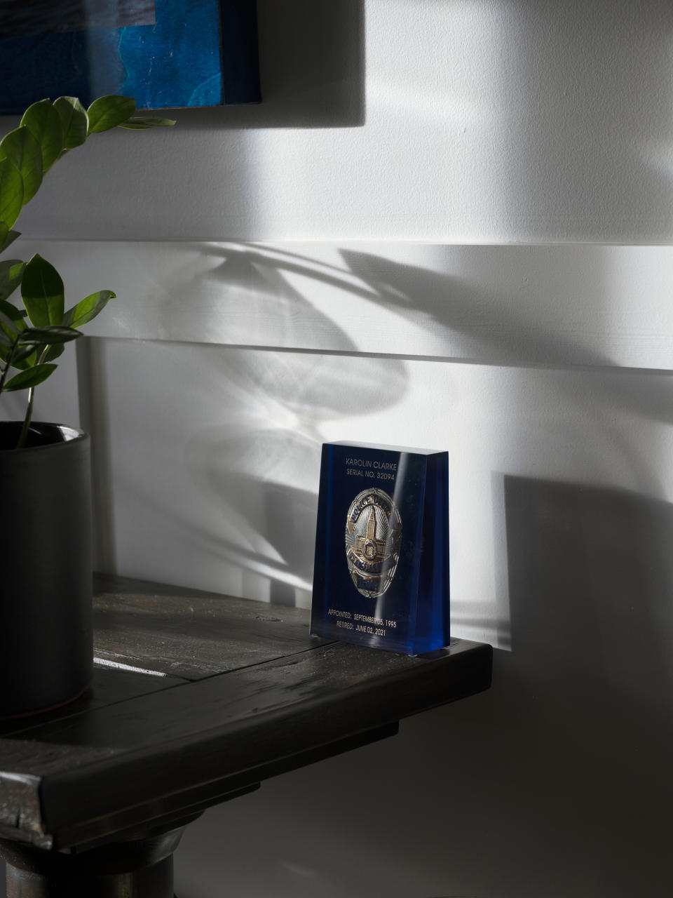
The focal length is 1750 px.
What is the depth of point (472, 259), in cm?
129.9
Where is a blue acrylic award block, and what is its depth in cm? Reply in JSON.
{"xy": [382, 548], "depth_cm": 129.4}
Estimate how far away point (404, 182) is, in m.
1.338
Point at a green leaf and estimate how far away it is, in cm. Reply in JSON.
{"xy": [42, 292], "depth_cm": 117.8}
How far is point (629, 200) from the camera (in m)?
1.236
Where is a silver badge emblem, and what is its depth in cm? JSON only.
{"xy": [372, 541], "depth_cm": 129.9}
